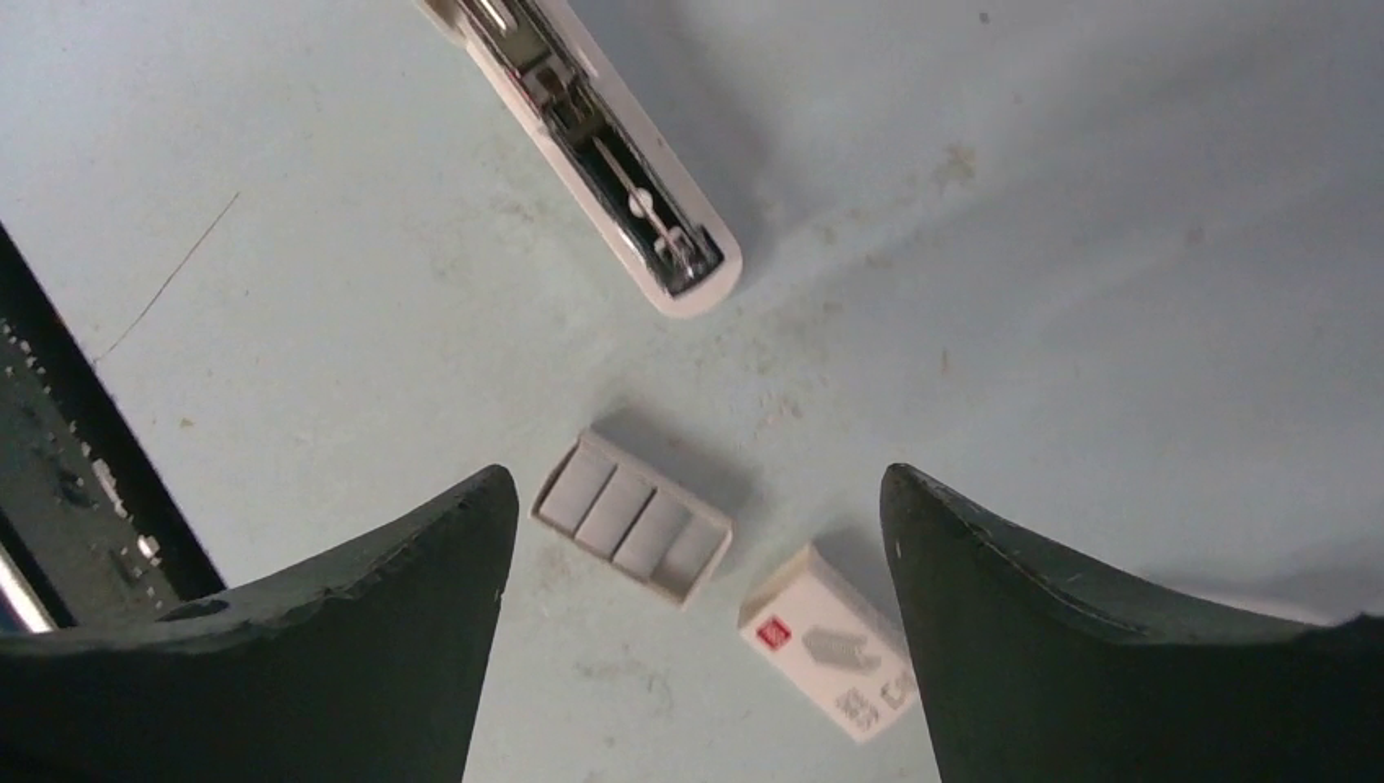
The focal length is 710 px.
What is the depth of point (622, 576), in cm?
22.6
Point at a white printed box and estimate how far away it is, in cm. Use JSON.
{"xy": [815, 627], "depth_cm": 20.7}
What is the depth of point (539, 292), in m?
0.210
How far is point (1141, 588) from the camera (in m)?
0.081
